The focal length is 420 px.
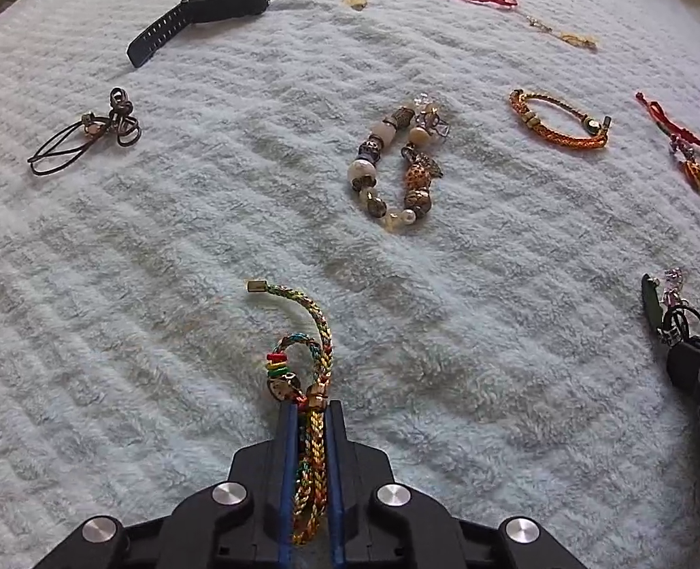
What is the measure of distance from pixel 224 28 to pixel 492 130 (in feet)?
0.726

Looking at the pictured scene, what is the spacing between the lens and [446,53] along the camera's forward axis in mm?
244

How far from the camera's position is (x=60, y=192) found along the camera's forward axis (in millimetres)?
172

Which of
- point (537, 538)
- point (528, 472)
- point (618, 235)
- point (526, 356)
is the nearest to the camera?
point (537, 538)

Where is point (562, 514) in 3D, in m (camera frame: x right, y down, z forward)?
(0.069, 0.070, 0.104)

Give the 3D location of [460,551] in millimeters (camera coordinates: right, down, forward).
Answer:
(21, 47, 62)

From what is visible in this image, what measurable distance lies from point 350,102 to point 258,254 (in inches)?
4.17

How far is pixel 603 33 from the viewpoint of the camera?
1.036 ft

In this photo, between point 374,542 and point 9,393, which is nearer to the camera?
point 374,542

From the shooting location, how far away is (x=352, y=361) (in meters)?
0.131

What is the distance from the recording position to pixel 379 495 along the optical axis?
0.255 feet

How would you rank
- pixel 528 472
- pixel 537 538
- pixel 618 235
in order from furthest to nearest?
pixel 618 235 > pixel 528 472 > pixel 537 538

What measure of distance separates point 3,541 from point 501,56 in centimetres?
37.2

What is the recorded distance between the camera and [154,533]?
0.220 ft

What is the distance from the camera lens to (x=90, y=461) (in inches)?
4.25

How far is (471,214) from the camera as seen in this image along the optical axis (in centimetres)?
16.7

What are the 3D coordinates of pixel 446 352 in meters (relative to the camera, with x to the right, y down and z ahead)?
(0.032, 0.022, 0.133)

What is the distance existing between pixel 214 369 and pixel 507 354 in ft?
0.318

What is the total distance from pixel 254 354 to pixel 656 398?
0.497 feet

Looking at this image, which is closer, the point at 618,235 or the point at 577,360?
the point at 577,360

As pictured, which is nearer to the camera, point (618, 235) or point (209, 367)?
point (209, 367)

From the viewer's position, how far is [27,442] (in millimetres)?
108

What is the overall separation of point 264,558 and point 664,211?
23.3cm
